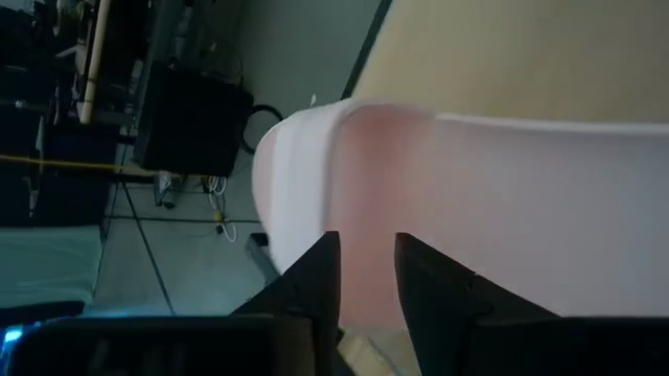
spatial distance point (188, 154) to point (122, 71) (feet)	2.9
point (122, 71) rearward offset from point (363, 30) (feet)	2.6
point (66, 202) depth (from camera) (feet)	10.8
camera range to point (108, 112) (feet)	7.1
